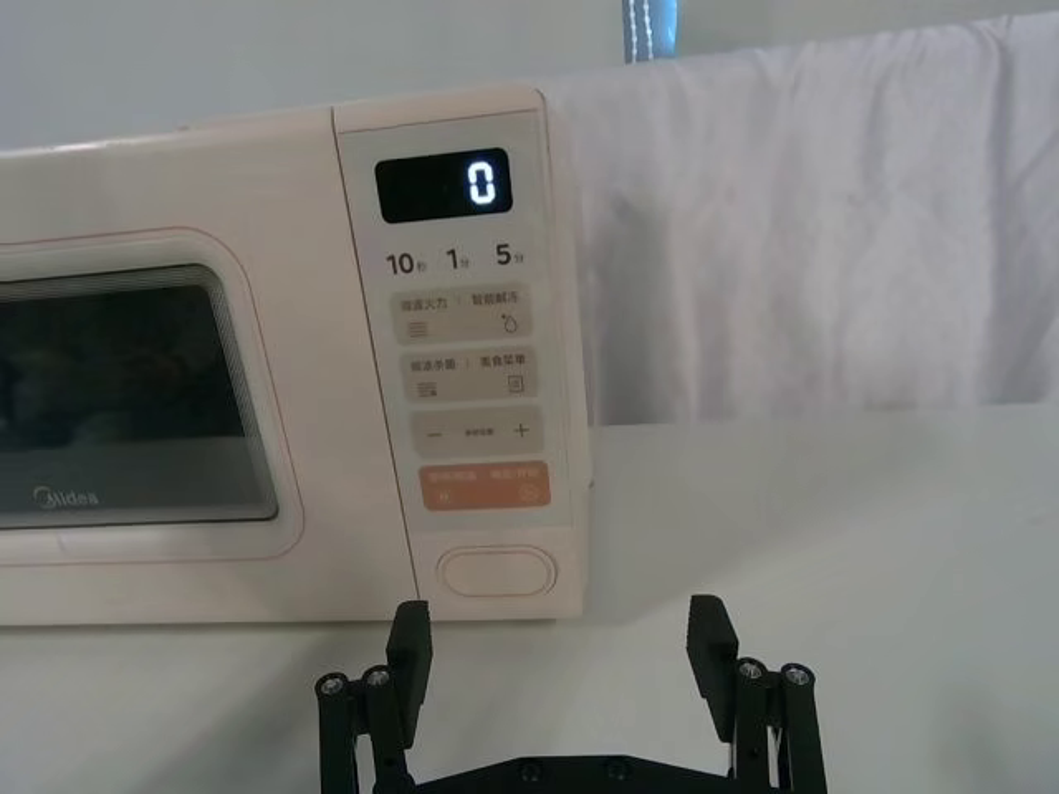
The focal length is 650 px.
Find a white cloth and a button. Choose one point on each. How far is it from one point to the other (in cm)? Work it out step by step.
White cloth: pixel (795, 234), depth ≈ 59.1 cm
Button: pixel (495, 574), depth ≈ 31.3 cm
Offset across the image ≈ 35.0 cm
Depth offset = 59.1 − 31.3 = 27.8 cm
Total distance = √(offset across the image² + depth offset²) = √(35.0² + 27.8²) = 44.7 cm
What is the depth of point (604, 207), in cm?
60.6
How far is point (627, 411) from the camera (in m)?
0.667
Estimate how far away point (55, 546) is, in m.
0.336
